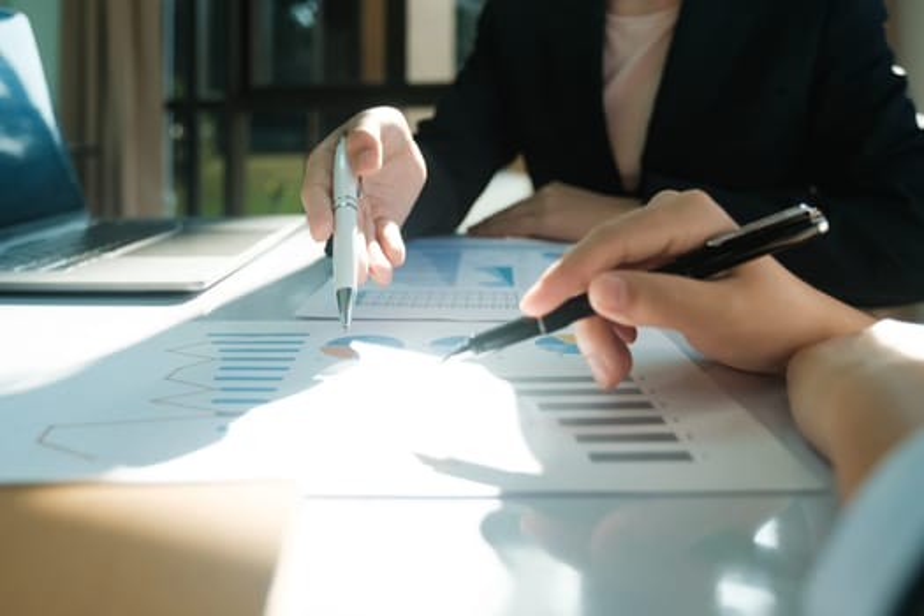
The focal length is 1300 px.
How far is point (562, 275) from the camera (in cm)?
66.4
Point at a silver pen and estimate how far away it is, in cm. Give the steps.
Pixel: (345, 233)
Edges: (344, 136), (345, 328)
Size in the image = sqrt((345 - 344)**2 + (328 - 136)**2) = 192 px
Actual size ~ 12.0 cm
Distance = focal length * actual size / size in the image = 1300 * 12.0 / 192 = 81.2 cm
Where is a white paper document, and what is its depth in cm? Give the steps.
Pixel: (449, 282)
Edges: (298, 314), (565, 247)
Size in the image = sqrt((565 - 298)**2 + (314 - 247)**2) = 275 px
Actual size ~ 21.4 cm
Distance = focal length * actual size / size in the image = 1300 * 21.4 / 275 = 101.2 cm
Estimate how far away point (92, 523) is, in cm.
52.1
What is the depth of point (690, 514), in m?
0.534
